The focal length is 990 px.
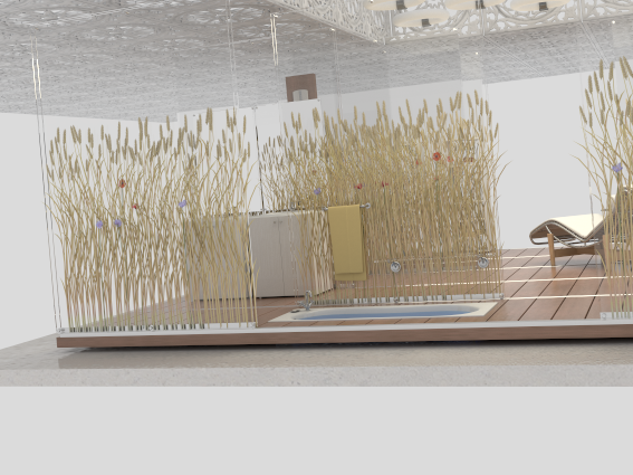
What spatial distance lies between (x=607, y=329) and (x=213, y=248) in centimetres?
290

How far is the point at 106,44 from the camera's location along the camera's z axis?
7.85 m

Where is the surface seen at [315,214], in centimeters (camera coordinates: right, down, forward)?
(-1, -21, 872)

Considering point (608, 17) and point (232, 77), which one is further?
point (232, 77)

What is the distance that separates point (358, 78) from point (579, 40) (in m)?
2.25

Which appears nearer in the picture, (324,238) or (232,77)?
(232,77)

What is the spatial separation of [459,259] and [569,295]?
0.91 m

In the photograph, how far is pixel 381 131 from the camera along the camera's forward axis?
27.8 feet

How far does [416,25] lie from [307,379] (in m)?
3.25

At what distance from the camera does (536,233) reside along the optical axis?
10998 mm

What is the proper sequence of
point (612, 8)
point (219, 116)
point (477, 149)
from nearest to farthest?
1. point (612, 8)
2. point (219, 116)
3. point (477, 149)

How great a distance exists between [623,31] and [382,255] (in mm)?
2833

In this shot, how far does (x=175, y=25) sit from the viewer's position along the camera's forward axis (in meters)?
7.64

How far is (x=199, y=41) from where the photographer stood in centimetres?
759

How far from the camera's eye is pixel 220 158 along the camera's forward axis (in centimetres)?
761

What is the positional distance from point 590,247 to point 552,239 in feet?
1.59

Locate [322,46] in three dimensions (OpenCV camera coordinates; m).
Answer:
(0.05, -1.66, 8.58)

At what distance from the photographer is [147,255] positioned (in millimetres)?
7875

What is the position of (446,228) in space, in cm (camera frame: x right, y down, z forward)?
(107, -8, 838)

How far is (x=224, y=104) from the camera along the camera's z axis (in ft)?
24.8

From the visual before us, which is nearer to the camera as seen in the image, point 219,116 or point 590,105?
point 590,105

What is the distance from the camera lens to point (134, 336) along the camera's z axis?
800cm

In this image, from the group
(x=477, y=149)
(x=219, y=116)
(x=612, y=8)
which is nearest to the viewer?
(x=612, y=8)
